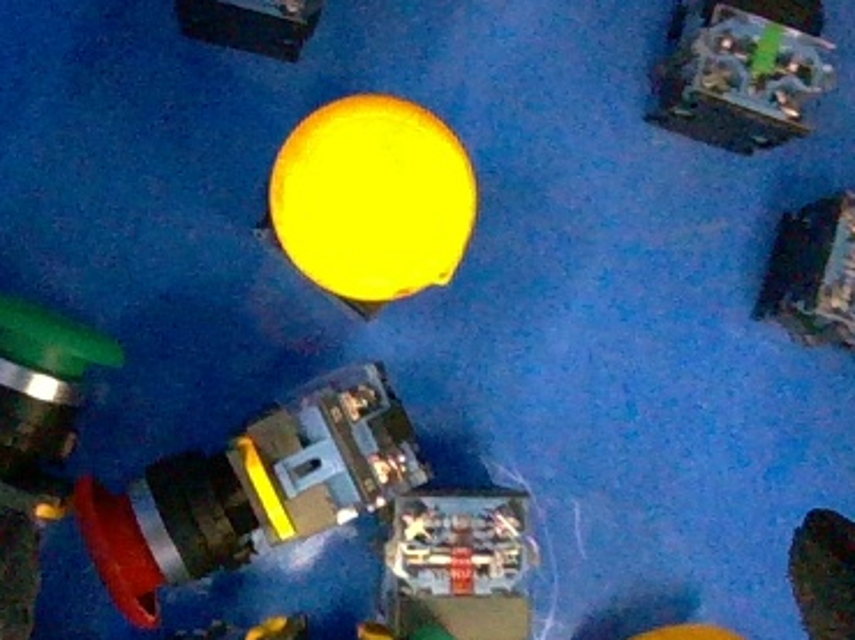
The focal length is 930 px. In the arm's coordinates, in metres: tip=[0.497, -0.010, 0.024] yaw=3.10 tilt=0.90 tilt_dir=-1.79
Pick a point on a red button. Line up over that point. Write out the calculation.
Red button: at (116, 551)
Going straight down, the gripper lands at: (223, 611)
Gap right in the image ~ -0.027 m
Gap up in the image ~ 0.009 m
Image right, in the arm's axes = (cos(yaw), sin(yaw)) = (cos(3.10), sin(3.10)) = (-0.999, 0.042)
Image up, in the arm's axes = (-sin(yaw), cos(yaw)) = (-0.042, -0.999)
Move = gap right * image right + gap up * image up = -0.027 * (-0.999, 0.042) + 0.009 * (-0.042, -0.999) = (0.027, -0.010) m
Target = tip + move = (0.497, -0.010) + (0.027, -0.010) = (0.524, -0.020) m
Length of the move = sqrt(0.027**2 + (-0.010)**2) = 0.029 m
Lined up already (within 0.02 m)? 0.029 >= 0.02, so no
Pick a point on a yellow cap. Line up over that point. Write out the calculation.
Yellow cap: at (375, 197)
Going straight down, the gripper lands at: (223, 611)
Gap right in the image ~ 0.007 m
Gap up in the image ~ 0.061 m
Image right, in the arm's axes = (cos(yaw), sin(yaw)) = (cos(3.10), sin(3.10)) = (-0.999, 0.042)
Image up, in the arm's axes = (-sin(yaw), cos(yaw)) = (-0.042, -0.999)
Move = gap right * image right + gap up * image up = 0.007 * (-0.999, 0.042) + 0.061 * (-0.042, -0.999) = (-0.010, -0.061) m
Target = tip + move = (0.497, -0.010) + (-0.010, -0.061) = (0.487, -0.071) m
Length of the move = sqrt((-0.010)**2 + (-0.061)**2) = 0.062 m
Lined up already (within 0.02 m)? 0.062 >= 0.02, so no
